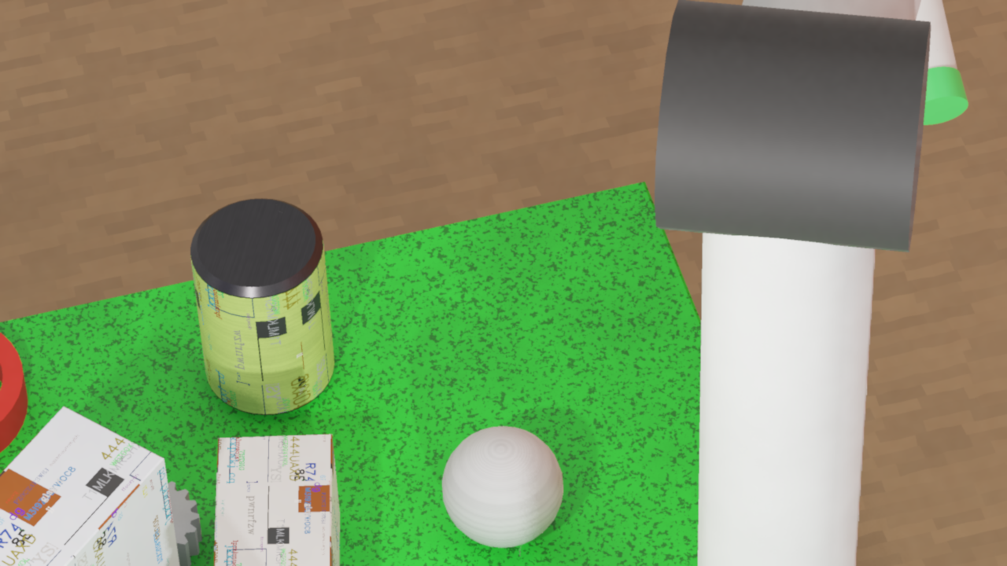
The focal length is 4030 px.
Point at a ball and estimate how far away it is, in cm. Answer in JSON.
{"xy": [502, 486], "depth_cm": 218.0}
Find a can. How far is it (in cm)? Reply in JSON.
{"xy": [263, 306], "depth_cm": 221.9}
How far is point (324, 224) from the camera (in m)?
3.258
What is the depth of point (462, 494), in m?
2.188
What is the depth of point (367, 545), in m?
2.231
